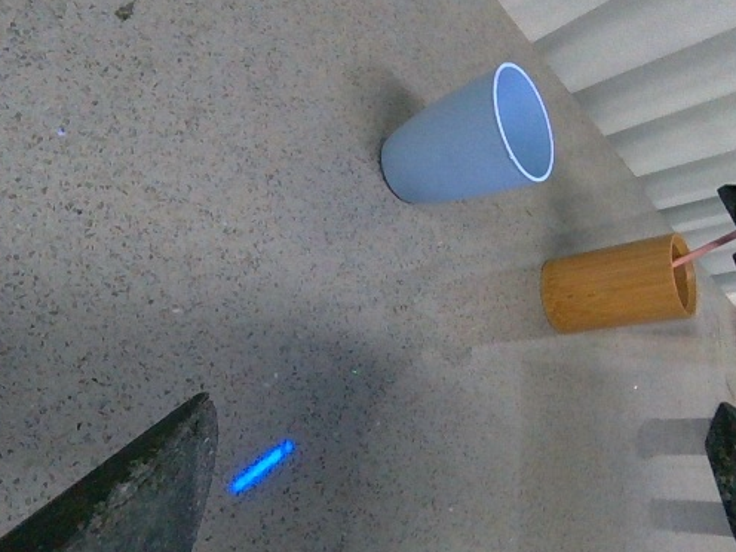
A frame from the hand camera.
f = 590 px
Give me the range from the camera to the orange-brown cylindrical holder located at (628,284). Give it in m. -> Depth: 0.534 m.
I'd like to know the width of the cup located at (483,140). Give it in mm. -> My estimate is 68 mm.
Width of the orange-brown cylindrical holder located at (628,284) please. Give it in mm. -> 73 mm wide.
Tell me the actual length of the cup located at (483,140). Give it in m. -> around 0.119 m
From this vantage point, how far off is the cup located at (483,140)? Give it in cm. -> Maybe 35.9 cm.
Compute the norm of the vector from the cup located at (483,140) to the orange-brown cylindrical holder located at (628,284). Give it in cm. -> Roughly 24.7 cm in a straight line.
